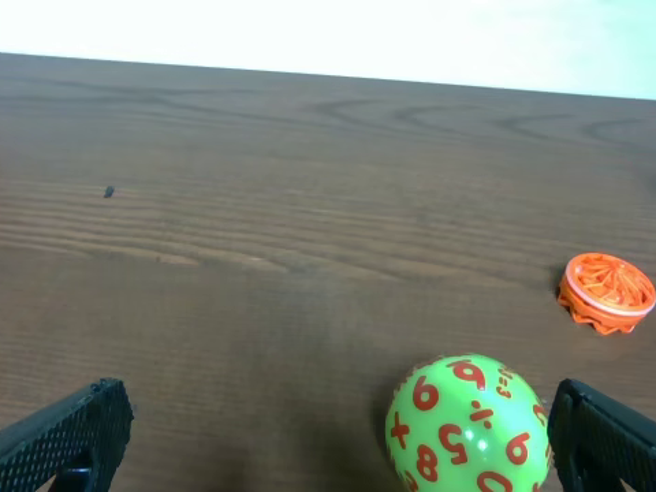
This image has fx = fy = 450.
> Relative to the orange toy, is the green ball on the left or the right in the image?
Left.
> As seen in the frame, should the green ball be carried up or down to reach the orange toy?
Up.
> If the gripper were moved 300 millimeters forward, would its fingertips pass beyond the orange toy?
Yes.
